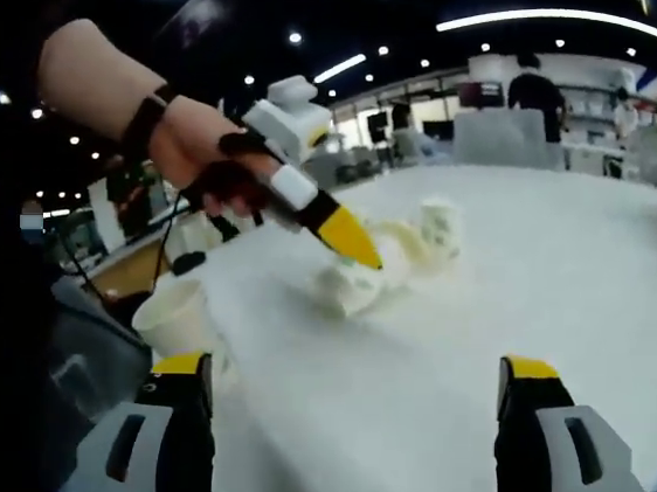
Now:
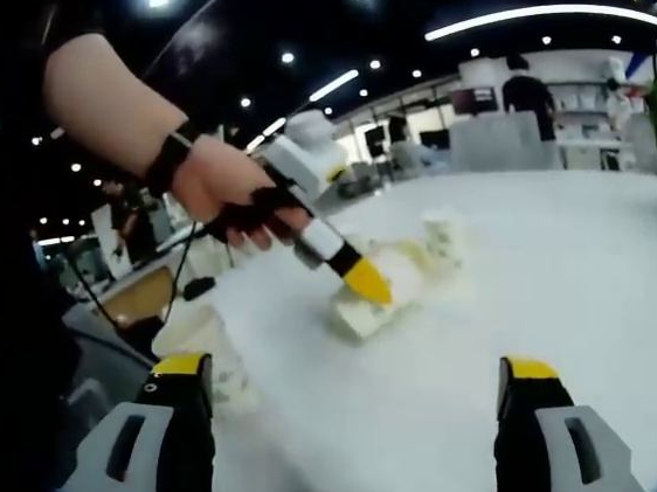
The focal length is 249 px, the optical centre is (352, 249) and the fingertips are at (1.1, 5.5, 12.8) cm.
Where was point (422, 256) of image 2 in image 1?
[417, 241]
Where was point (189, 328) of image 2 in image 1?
[173, 303]
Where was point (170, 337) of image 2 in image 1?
[152, 311]
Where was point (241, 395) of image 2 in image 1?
[223, 373]
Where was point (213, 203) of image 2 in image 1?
[190, 167]
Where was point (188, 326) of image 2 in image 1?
[172, 301]
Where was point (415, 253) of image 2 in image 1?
[409, 237]
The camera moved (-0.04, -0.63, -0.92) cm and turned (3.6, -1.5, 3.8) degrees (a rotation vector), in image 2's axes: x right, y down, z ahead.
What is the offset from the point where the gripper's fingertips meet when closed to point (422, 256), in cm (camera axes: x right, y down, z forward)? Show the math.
Match in image 1: (417, 241)
Lens distortion: small
Without the rotation = (417, 241) rotated by (-3.6, 1.5, -3.8) degrees = (424, 252)
Parallax in y = 252 - 256 = -4 px, too small to triangulate
Depth ≈ 28.5 cm
Right of the camera ≈ 8.2 cm
Down from the camera ≈ 0.9 cm
Offset = (right, down, depth) - fingertips = (8.2, 0.9, 28.5) - (1.1, 5.5, 12.8) = (7.1, -4.6, 15.7) cm
Is that point where the fingertips would close? no
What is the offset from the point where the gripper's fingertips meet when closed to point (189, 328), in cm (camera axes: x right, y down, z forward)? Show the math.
Match in image 1: (173, 303)
Lens distortion: too large to triangulate
Depth ≈ 17.9 cm
Right of the camera ≈ -14.6 cm
Down from the camera ≈ 7.2 cm
Offset = (right, down, depth) - fingertips = (-14.6, 7.2, 17.9) - (1.1, 5.5, 12.8) = (-15.7, 1.7, 5.1) cm
Is that point where the fingertips would close? no
